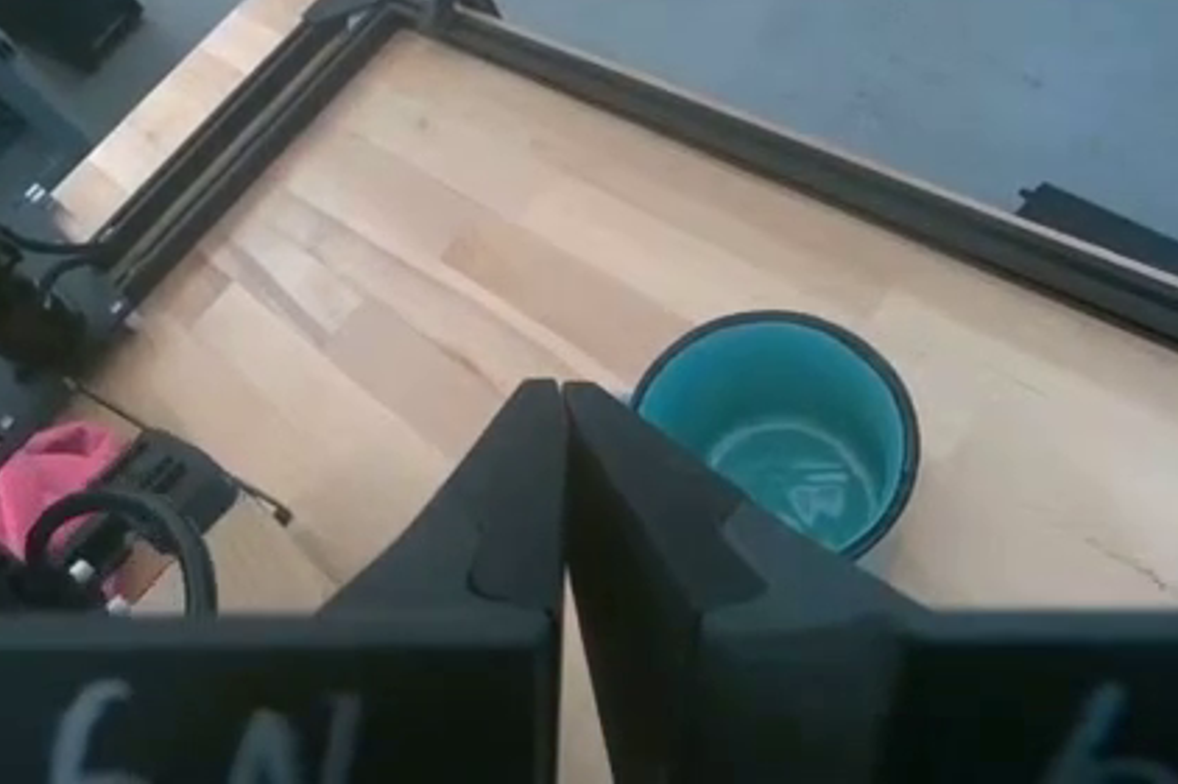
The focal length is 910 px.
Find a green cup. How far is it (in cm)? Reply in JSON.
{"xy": [771, 392], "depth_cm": 42.0}
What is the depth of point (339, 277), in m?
0.619
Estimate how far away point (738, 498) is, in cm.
7.5
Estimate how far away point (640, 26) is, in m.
1.844
